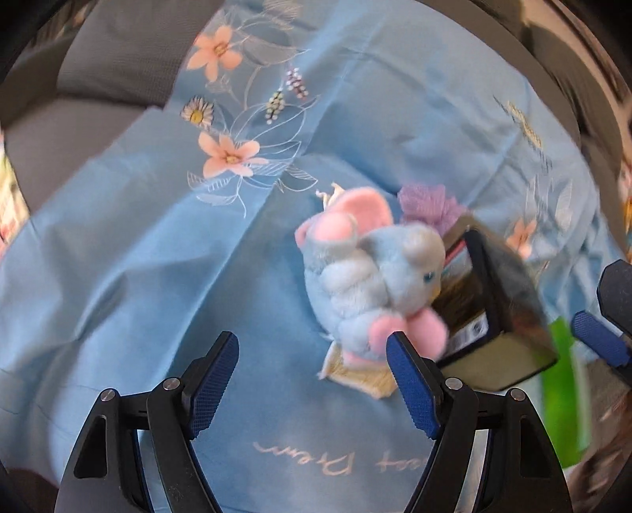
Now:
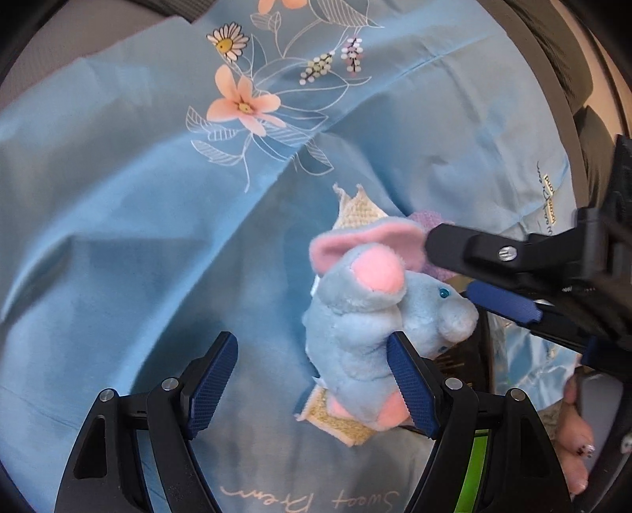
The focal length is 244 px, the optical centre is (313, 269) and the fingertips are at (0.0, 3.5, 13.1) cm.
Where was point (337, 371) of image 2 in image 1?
[333, 319]
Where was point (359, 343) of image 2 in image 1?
[337, 286]
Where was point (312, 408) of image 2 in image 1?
[331, 365]
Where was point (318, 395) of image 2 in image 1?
[334, 353]
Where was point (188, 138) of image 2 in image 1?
[194, 195]
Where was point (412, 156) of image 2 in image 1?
[380, 144]
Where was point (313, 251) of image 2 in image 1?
[297, 237]
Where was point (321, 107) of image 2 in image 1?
[292, 136]
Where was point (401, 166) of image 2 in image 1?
[375, 156]
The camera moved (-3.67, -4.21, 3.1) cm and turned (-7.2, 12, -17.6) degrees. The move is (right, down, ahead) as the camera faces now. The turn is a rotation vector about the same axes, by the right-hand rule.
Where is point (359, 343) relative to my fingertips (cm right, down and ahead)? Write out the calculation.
Match in image 1: (337, 286)
Lens distortion: small
Corrected for the turn = (337, 286) rotated by (7.2, -12, 17.6) degrees = (285, 254)
Disparity in y = 254 − 343 = -89 px
Pixels from centre = 254 − 269 = -15 px
Depth = (focal length × move down − pixels from centre × move ahead) / disparity = (244 × (-4.21) − (-15) × 3.1) / (-89) = (-1027.24 − (-46.5)) / (-89) = -980.74 / (-89) = 11.0 cm
Right of the camera ≈ 2.2 cm
Down from the camera ≈ 3.5 cm
Offset = (right, down, depth) − fingertips = (2.2, 3.5, 11.0) − (0.0, 3.5, 13.1) = (2.2, 0.0, -2.1) cm
Between the fingers? maybe
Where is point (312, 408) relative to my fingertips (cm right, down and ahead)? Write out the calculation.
Match in image 1: (331, 365)
Lens distortion: too large to triangulate
Estimated depth ≈ 12.6 cm
Right of the camera ≈ -0.1 cm
Down from the camera ≈ 8.1 cm
Offset = (right, down, depth) − fingertips = (-0.1, 8.1, 12.6) − (0.0, 3.5, 13.1) = (-0.1, 4.6, -0.5) cm
Between the fingers? no
